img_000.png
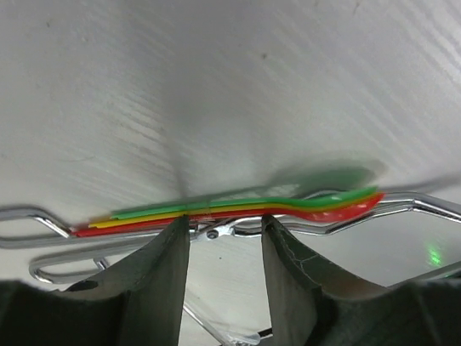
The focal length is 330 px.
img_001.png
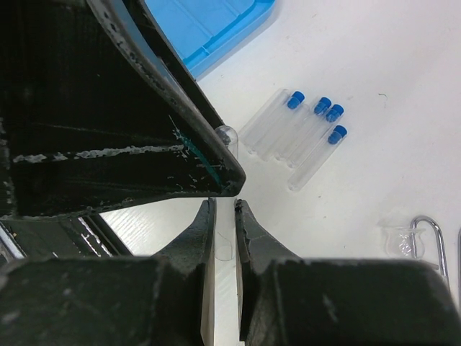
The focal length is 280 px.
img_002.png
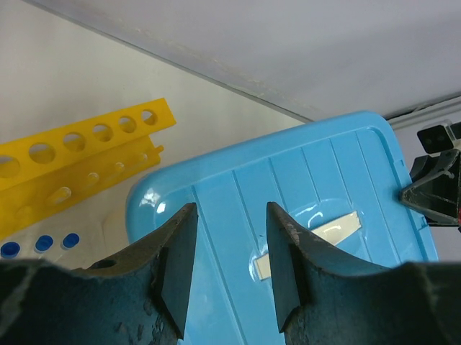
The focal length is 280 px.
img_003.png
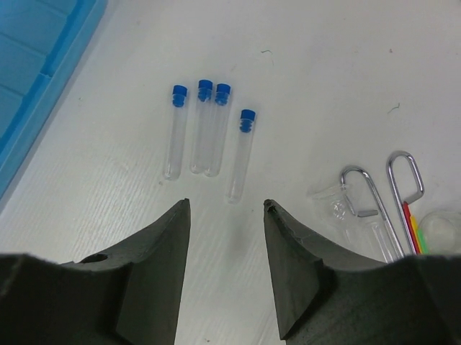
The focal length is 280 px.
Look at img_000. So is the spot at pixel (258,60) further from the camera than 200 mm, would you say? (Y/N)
N
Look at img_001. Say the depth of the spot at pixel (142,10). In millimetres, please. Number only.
95
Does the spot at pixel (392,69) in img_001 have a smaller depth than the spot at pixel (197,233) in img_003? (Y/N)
N
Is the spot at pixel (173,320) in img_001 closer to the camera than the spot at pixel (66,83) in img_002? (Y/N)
Y
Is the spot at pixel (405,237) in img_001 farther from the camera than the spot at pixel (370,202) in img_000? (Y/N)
Y
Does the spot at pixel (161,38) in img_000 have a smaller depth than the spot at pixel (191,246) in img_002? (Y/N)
Y
